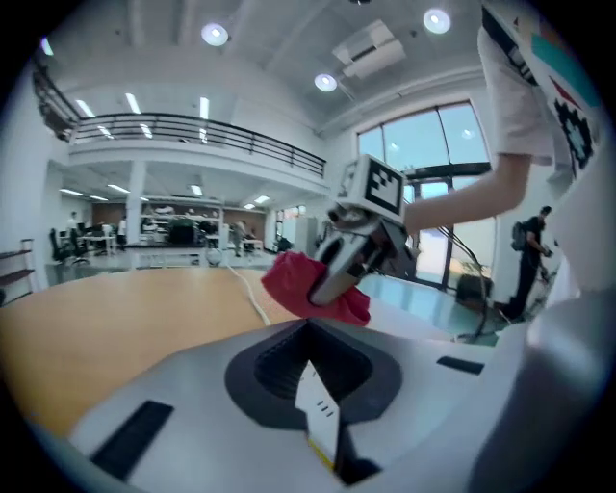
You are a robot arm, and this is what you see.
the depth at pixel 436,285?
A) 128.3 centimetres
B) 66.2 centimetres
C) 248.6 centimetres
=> C
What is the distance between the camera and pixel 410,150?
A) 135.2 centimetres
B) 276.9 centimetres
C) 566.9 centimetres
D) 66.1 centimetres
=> B
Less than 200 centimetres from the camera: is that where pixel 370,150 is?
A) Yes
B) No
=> B
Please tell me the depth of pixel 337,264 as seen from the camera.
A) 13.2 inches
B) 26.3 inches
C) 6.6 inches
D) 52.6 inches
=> C
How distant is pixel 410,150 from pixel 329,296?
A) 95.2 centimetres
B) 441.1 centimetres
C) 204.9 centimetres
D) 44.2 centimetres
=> B
